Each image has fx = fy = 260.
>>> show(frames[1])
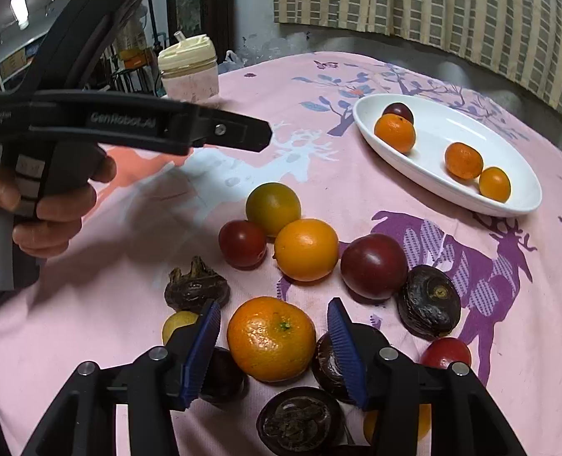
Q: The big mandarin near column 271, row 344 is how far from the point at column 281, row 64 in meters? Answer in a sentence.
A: As the crow flies, the point at column 281, row 64 to the big mandarin near column 271, row 344 is 0.609 meters.
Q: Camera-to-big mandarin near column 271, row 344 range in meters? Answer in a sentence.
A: The distance between the lens and the big mandarin near column 271, row 344 is 0.102 meters.
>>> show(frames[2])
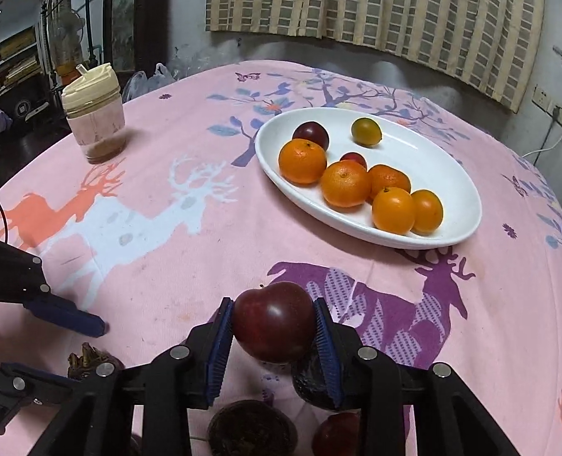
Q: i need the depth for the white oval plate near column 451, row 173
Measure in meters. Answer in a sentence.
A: From the lens, the white oval plate near column 451, row 173 is about 0.267 meters away.
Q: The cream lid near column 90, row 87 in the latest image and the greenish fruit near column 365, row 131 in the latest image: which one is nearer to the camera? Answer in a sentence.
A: Comparing the cream lid near column 90, row 87 in the latest image with the greenish fruit near column 365, row 131 in the latest image, the nearer to the camera is the cream lid.
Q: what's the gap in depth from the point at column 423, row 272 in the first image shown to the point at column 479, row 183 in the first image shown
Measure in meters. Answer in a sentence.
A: From the viewpoint, the point at column 479, row 183 in the first image shown is farther than the point at column 423, row 272 in the first image shown by approximately 0.066 meters.
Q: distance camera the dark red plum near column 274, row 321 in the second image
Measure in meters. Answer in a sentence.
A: The camera is separated from the dark red plum near column 274, row 321 in the second image by 0.098 meters.
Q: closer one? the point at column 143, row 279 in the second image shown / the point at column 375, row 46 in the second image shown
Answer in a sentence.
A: Of the two, the point at column 143, row 279 in the second image shown and the point at column 375, row 46 in the second image shown, the one nearest the camera is the point at column 143, row 279 in the second image shown.
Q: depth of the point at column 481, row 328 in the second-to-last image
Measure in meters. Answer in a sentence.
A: From the look of it, the point at column 481, row 328 in the second-to-last image is 0.123 meters from the camera.
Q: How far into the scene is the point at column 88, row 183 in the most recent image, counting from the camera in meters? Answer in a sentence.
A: The distance between the lens and the point at column 88, row 183 in the most recent image is 0.240 meters.
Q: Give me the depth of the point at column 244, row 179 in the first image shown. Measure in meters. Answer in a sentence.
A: The camera sees the point at column 244, row 179 in the first image shown at a depth of 0.232 meters.
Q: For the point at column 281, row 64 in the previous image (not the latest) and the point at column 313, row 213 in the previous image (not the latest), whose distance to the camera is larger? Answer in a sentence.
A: Depth comparison of the point at column 281, row 64 in the previous image (not the latest) and the point at column 313, row 213 in the previous image (not the latest): the farther is the point at column 281, row 64 in the previous image (not the latest).
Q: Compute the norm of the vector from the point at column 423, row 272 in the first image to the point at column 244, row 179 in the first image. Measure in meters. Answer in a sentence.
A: The estimated distance from the point at column 244, row 179 in the first image to the point at column 423, row 272 in the first image is 0.169 meters.
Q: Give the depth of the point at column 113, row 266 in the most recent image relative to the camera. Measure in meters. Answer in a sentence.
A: Looking through the camera, the point at column 113, row 266 in the most recent image is about 0.172 meters away.
